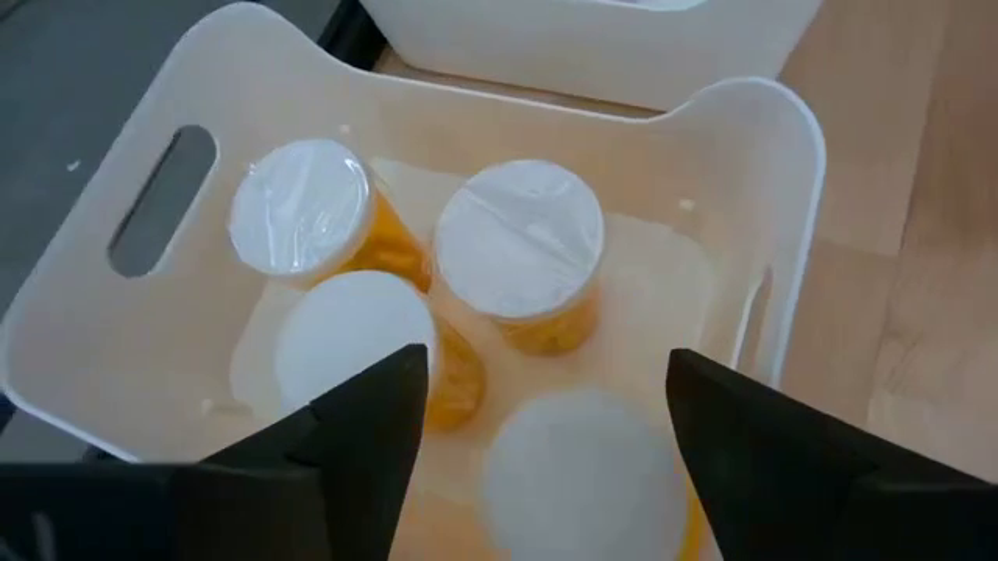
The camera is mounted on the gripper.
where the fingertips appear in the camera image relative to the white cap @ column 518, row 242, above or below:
below
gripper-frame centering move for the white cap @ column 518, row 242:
left by 0.006 metres, up by 0.021 metres
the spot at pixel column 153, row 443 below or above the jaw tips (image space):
below
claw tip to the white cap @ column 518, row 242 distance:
0.038 metres
